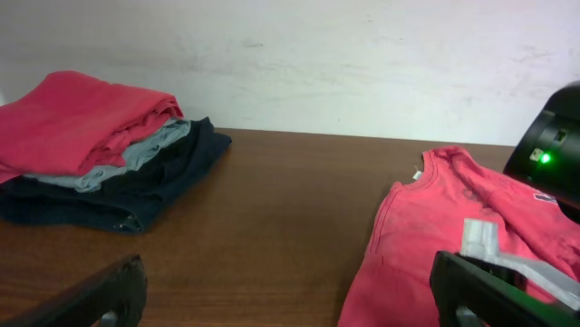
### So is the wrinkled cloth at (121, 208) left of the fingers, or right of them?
Left.

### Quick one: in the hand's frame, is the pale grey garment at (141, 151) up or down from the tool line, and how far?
Down by 0.088 metres.

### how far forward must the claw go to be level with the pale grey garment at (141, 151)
About 0.295 metres.

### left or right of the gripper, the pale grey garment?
Left.

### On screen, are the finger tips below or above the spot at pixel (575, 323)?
Above.

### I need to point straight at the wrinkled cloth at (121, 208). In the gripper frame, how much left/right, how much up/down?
Left by 0.195 metres / down by 0.121 metres.

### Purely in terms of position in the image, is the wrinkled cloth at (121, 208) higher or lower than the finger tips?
Higher.

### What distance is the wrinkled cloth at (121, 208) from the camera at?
About 0.336 metres.

